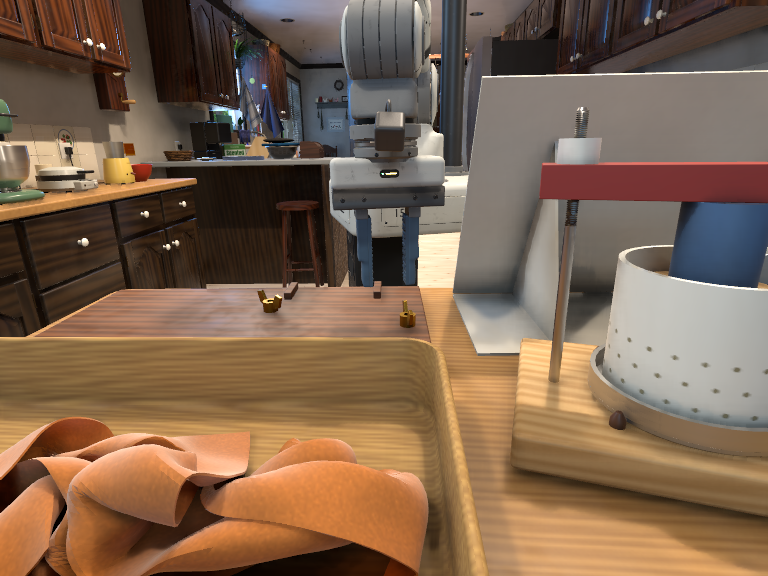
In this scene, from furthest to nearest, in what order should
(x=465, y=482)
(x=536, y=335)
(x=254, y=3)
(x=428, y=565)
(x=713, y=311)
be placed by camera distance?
(x=254, y=3)
(x=536, y=335)
(x=713, y=311)
(x=428, y=565)
(x=465, y=482)

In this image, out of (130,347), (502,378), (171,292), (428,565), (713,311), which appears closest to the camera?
(428,565)

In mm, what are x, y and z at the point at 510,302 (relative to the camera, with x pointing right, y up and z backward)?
(169, -19, -600)

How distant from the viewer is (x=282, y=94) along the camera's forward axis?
5.657m

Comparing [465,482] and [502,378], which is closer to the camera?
[465,482]

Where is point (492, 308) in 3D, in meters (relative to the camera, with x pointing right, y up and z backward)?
(0.140, -0.026, -0.579)

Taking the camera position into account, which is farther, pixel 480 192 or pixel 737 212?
pixel 480 192

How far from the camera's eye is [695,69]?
84.48 inches

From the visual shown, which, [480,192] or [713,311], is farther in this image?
[480,192]

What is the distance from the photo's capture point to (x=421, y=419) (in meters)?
0.343

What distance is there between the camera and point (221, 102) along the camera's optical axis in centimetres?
374.8

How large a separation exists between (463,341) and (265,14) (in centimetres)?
559.7

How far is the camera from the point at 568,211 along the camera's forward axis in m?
0.308

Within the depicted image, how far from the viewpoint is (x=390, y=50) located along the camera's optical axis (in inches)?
15.33

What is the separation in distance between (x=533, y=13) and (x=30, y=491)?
4407 millimetres

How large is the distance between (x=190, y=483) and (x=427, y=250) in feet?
15.252

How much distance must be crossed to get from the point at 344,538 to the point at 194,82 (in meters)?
3.796

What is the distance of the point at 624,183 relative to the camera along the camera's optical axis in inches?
11.03

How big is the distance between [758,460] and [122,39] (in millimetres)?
3068

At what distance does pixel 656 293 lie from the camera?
0.889ft

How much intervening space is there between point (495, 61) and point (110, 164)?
8.625 feet

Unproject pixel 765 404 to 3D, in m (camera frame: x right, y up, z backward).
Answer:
(0.218, -0.067, -0.257)

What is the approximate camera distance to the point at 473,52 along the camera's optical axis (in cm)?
361.1
